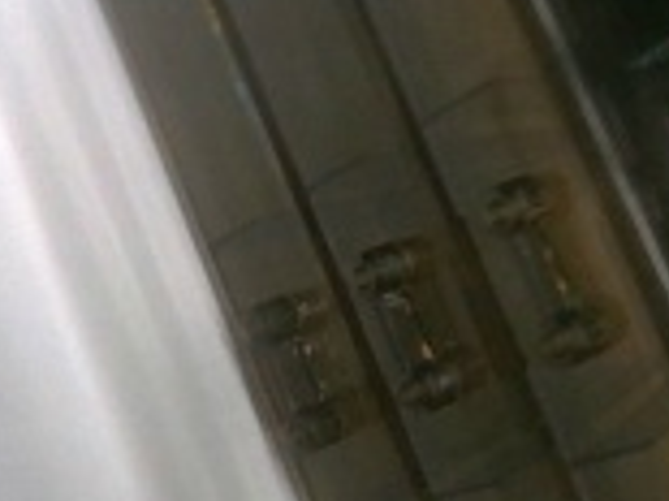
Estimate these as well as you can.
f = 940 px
> How far is point x=118, y=261 from the drawer box at x=438, y=291 in mm? No need to be exact.
~75 millimeters
> What's the depth of the drawer box at x=438, y=291 in this frame in mm? No need to be exact.
Looks like 189 millimeters.
> Compute the depth of point x=170, y=231 in camera coordinates. Use mm. No need to be exact.
Point x=170, y=231 sits about 227 millimeters away.
> What depth does the camera see point x=118, y=261 at in mm? No need to be exact.
That's 214 millimeters.
